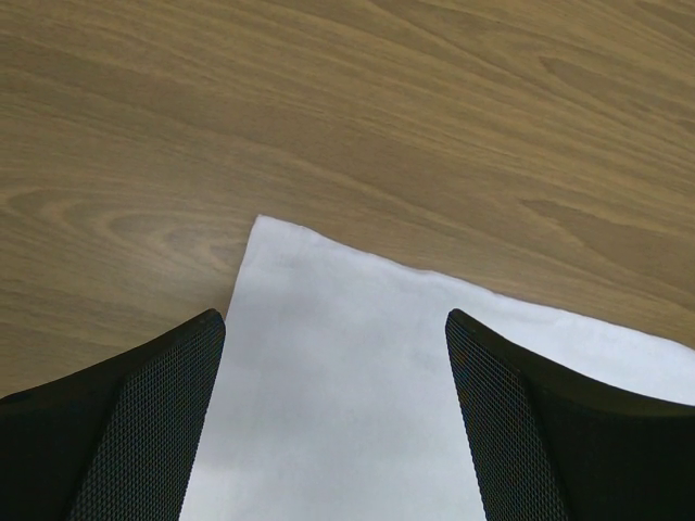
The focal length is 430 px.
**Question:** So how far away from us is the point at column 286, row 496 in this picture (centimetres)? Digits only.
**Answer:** 21.8

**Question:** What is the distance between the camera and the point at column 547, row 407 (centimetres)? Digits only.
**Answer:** 7.3

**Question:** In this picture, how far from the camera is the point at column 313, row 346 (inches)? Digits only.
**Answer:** 8.9

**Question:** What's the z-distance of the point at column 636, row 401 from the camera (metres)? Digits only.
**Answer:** 0.070

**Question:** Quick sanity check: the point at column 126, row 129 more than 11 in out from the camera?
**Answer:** no

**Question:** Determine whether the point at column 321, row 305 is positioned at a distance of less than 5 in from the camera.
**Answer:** no

